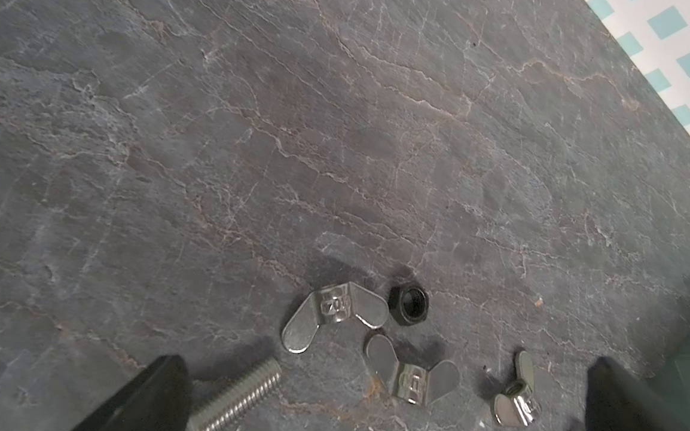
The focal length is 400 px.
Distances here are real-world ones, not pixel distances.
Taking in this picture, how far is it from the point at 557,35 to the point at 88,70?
39.7cm

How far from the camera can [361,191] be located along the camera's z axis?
24.7 centimetres

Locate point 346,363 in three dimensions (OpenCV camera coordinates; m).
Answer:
(0.002, 0.071, 0.226)

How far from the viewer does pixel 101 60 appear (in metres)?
0.200

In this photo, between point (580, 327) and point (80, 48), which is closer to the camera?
point (80, 48)

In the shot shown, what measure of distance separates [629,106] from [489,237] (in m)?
0.276

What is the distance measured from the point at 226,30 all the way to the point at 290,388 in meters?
0.184

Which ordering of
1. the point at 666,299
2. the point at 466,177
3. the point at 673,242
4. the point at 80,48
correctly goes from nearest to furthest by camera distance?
the point at 80,48 → the point at 466,177 → the point at 666,299 → the point at 673,242

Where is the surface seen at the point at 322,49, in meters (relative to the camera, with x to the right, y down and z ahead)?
(-0.014, -0.103, 0.253)

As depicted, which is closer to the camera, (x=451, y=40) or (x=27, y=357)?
(x=27, y=357)

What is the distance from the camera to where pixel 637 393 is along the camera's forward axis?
81mm

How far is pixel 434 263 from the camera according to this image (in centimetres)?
26.0

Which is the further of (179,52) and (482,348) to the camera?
(482,348)

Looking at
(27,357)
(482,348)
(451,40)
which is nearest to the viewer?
(27,357)

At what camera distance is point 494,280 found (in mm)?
278

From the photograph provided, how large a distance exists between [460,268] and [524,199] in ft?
0.286

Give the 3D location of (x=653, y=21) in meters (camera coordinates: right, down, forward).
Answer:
(0.370, -0.216, 0.421)

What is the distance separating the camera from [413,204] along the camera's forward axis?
261 mm

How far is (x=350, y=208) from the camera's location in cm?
24.2

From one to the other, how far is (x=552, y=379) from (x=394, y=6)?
0.276m

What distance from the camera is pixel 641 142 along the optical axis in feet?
1.310

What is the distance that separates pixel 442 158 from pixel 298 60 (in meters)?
0.117

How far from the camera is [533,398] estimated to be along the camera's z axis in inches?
9.97
